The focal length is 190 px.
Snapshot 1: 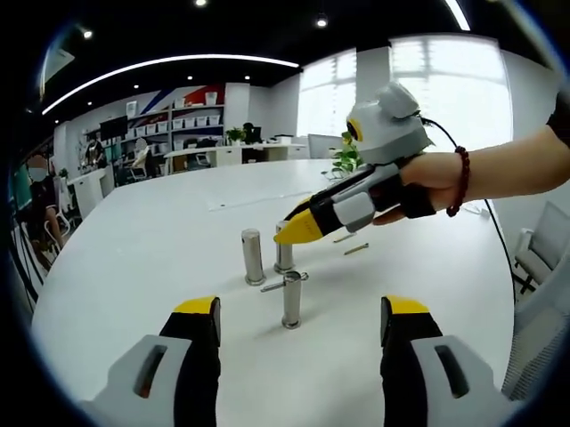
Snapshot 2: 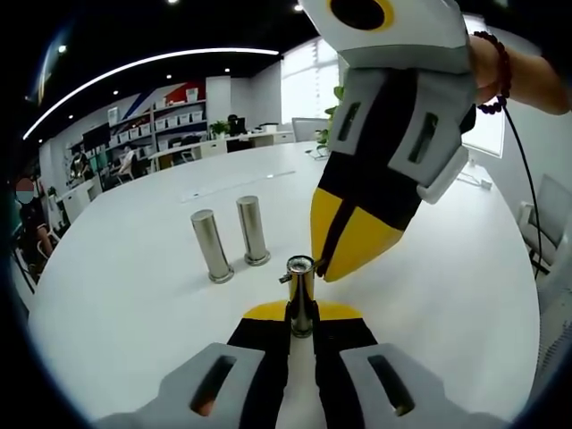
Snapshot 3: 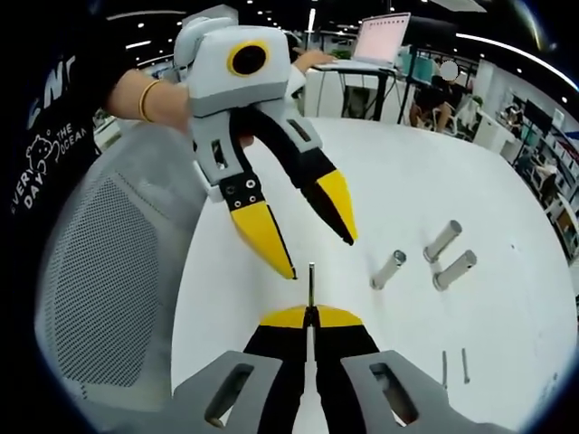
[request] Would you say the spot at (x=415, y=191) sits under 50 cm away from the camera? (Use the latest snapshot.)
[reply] yes
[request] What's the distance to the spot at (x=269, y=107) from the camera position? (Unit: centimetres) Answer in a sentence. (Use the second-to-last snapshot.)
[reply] The depth is 454.9 cm.
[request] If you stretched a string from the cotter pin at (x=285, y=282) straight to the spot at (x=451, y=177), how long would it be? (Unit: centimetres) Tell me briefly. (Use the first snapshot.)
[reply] Looks like 17.2 cm.
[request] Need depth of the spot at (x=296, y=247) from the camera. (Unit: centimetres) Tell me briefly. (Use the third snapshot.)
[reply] Close to 22.4 cm.
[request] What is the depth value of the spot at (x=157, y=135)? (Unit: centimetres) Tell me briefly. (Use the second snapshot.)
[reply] Maybe 363.0 cm.
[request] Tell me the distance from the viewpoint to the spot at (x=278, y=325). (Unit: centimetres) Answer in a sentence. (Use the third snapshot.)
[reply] That's 8.1 cm.
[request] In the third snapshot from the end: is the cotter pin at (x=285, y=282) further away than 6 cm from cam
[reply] yes
